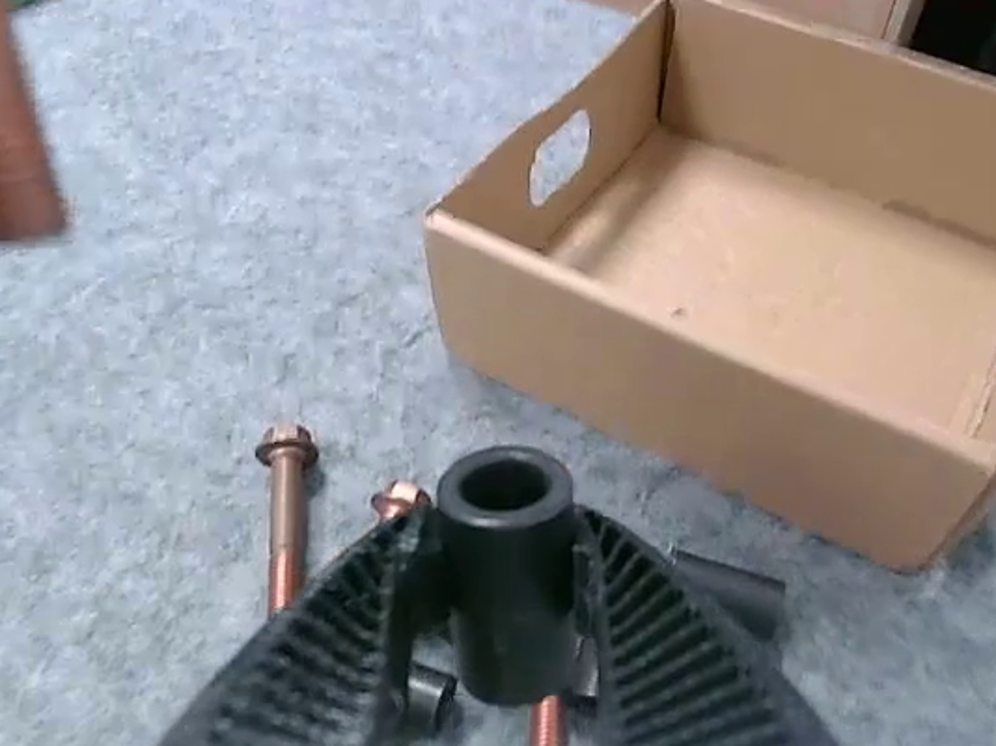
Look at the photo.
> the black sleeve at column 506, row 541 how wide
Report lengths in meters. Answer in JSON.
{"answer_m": 0.018}
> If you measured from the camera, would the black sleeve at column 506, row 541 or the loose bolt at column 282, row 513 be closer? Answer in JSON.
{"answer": "black sleeve"}
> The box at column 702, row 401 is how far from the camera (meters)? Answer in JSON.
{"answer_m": 0.261}
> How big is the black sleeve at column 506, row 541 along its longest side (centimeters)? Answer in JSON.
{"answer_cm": 4.2}
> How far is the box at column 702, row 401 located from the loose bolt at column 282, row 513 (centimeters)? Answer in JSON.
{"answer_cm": 14.0}
